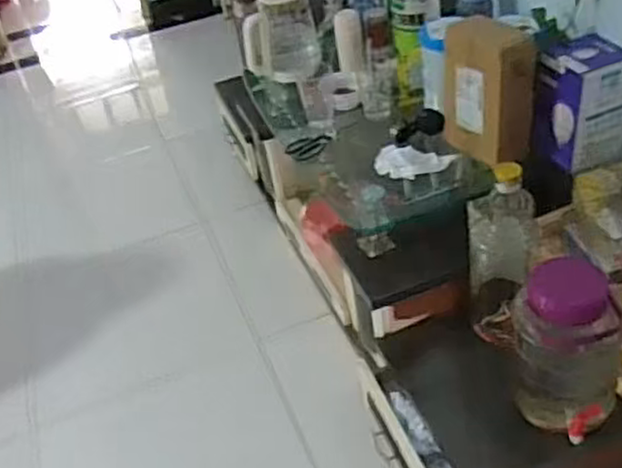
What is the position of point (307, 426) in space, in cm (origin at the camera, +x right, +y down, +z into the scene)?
(-0.7, 44.0, 164.9)

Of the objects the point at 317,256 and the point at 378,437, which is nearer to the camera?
the point at 378,437

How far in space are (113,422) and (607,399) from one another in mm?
1127

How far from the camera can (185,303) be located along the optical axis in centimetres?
201.4

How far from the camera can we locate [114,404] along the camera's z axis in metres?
1.78

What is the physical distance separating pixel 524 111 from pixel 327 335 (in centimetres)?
72.0

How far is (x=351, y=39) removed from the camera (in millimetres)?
1738

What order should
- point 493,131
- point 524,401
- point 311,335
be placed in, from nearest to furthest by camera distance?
point 524,401 → point 493,131 → point 311,335

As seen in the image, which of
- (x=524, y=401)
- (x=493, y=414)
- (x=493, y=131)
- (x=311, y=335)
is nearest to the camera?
(x=524, y=401)

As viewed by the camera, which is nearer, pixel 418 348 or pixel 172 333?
pixel 418 348

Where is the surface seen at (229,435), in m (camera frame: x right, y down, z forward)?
(-0.190, 0.470, 1.682)

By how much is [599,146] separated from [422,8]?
0.58 metres

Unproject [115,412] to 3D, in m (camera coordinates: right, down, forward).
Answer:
(-0.481, 0.436, 1.766)

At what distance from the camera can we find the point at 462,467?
5.206 feet

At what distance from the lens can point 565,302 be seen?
1.12 meters

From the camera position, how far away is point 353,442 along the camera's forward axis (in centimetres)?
156.4

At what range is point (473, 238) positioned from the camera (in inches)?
53.09

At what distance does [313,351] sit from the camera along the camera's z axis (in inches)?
69.25

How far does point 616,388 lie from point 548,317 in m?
0.24

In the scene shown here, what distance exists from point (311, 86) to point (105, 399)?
926mm

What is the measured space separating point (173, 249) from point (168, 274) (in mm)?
95

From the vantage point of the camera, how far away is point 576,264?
3.679 ft

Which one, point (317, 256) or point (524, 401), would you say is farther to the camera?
point (317, 256)
